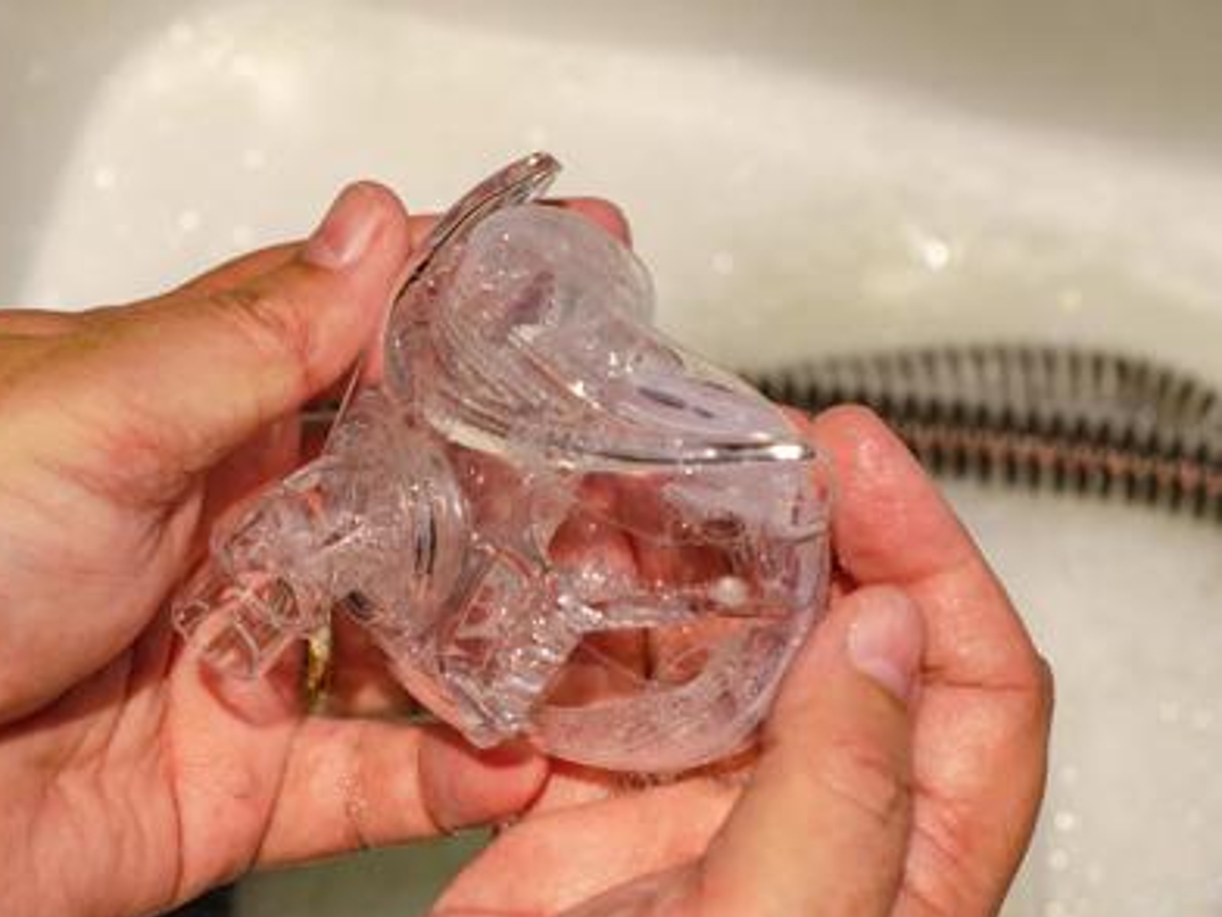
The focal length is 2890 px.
Estimate the distance from the camera to the clear plastic cpap mask @ (537, 506).
Answer: Estimated at 490 mm.
width of the clear plastic cpap mask @ (537, 506)?
Answer: It's about 88 mm across.
